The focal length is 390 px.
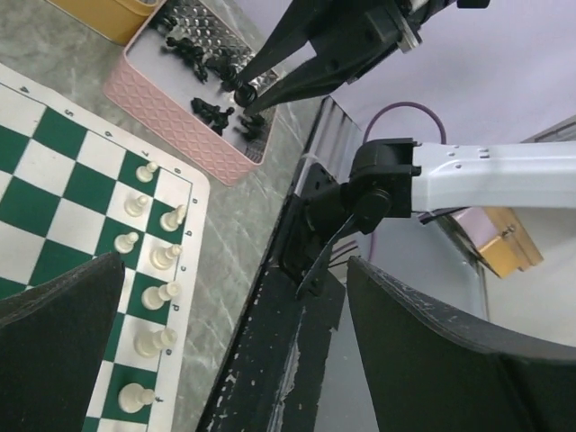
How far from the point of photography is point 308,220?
0.488m

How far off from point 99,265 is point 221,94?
0.402 metres

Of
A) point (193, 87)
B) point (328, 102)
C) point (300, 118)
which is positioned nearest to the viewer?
point (193, 87)

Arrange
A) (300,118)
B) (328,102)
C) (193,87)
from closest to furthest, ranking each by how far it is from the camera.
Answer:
(193,87) → (300,118) → (328,102)

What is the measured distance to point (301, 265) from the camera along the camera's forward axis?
0.461 metres

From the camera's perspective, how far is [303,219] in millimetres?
490

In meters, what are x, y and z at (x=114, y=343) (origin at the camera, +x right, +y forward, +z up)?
(-0.130, 0.279, -0.096)

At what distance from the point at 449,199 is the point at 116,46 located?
1.240 ft

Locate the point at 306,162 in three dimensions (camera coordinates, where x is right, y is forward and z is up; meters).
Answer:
(0.025, 0.558, 0.076)

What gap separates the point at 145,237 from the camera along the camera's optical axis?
331 millimetres

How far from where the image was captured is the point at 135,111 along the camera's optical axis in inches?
14.44

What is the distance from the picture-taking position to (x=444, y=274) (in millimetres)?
758

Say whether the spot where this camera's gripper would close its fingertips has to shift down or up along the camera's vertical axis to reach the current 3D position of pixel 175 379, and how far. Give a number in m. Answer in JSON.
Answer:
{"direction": "down", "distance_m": 0.114}

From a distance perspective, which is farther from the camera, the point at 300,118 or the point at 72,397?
the point at 300,118

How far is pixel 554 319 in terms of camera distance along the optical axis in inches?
35.89

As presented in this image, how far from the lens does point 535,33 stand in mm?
583

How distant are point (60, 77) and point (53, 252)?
0.165 metres

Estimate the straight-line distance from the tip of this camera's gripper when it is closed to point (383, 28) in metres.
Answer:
0.174

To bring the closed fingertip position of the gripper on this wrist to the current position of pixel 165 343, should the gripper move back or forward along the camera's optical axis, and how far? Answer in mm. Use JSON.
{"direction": "forward", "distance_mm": 127}

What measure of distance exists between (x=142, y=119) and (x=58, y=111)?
79 mm

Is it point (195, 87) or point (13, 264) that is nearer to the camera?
point (13, 264)

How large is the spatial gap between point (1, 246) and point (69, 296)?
0.655 feet

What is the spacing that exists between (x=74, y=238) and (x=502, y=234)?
815 mm

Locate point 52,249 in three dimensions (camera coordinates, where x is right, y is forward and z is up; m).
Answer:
(-0.174, 0.270, -0.025)

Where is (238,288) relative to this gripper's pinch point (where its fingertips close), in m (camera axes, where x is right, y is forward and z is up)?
(-0.030, 0.241, -0.055)

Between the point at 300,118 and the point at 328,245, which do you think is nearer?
the point at 328,245

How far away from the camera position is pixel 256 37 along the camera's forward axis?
1.998 feet
